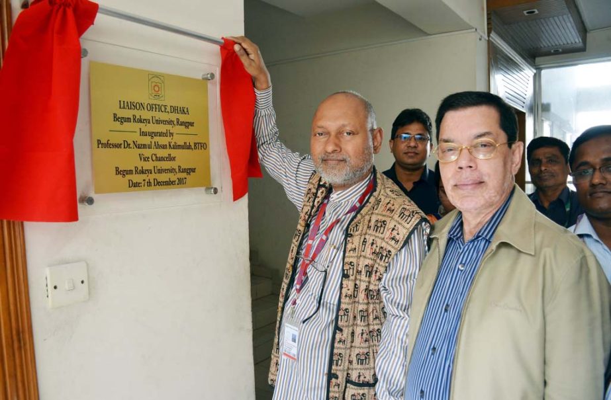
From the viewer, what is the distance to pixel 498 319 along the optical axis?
1.05m

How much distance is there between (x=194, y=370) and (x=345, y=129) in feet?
3.32

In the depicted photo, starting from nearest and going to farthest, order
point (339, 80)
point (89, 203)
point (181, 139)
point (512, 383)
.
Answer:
1. point (512, 383)
2. point (89, 203)
3. point (181, 139)
4. point (339, 80)

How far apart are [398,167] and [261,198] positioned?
2.53 m

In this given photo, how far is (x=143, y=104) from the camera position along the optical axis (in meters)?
1.34

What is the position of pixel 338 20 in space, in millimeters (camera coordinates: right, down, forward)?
(322, -1745, 4352)

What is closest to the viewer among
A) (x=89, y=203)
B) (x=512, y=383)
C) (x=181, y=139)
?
(x=512, y=383)

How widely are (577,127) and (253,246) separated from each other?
14.9ft

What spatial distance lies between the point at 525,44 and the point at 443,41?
1.97 meters

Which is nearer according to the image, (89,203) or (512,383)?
(512,383)

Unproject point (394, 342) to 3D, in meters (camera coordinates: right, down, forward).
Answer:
(0.27, 0.44, 1.37)

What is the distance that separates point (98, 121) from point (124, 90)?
0.41ft

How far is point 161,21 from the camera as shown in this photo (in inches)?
55.9

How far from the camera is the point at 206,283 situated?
5.28ft

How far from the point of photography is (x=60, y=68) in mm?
1063

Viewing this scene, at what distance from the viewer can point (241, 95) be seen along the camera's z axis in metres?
1.68

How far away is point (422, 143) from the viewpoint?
2.56m

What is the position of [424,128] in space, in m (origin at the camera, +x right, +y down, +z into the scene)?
(0.69, -0.41, 2.57)

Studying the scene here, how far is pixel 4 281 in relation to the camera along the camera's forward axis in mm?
1062

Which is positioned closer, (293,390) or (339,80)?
(293,390)

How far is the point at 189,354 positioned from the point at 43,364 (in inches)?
19.7

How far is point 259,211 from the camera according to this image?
4.95m

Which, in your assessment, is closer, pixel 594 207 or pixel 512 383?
pixel 512 383
